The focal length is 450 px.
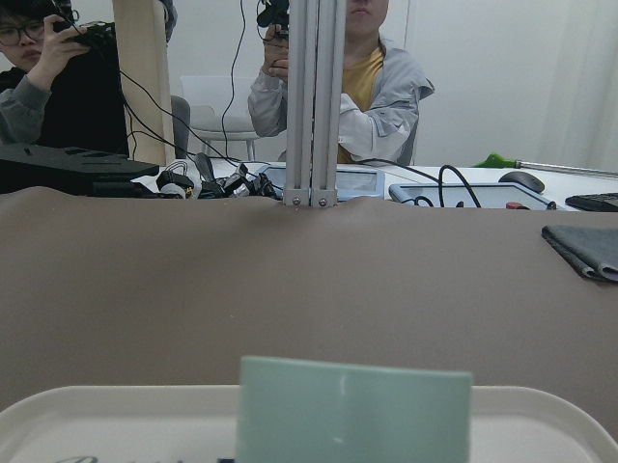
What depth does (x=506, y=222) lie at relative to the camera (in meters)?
0.55

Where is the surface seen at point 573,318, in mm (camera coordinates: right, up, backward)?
(207, -66, -351)

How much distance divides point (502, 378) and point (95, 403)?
24.0 cm

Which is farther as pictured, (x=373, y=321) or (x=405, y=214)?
(x=405, y=214)

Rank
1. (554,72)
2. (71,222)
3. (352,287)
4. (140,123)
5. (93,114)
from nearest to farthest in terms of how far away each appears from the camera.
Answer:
(352,287), (71,222), (140,123), (93,114), (554,72)

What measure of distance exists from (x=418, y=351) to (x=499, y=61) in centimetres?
242.4

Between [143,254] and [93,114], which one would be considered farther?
[93,114]

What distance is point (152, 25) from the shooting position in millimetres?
1093

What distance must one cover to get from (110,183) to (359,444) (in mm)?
537

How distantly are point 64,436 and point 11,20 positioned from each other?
1.36m

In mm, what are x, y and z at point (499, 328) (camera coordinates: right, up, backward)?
(142, -70, -335)

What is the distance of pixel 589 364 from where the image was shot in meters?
0.30

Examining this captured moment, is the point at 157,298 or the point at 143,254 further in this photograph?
the point at 143,254

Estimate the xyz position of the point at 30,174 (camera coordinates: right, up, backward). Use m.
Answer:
(-0.387, 0.084, -0.621)

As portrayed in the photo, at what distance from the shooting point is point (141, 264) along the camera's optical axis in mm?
412

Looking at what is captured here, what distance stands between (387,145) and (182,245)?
95.4 cm

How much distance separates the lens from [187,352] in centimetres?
29.6

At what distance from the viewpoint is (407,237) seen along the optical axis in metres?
0.49

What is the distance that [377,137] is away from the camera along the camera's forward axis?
4.214 feet

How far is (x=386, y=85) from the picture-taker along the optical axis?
138.5 cm

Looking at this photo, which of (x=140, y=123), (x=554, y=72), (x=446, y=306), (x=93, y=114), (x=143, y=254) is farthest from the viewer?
(x=554, y=72)

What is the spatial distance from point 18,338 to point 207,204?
0.993 ft

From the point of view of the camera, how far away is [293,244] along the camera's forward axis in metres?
0.47
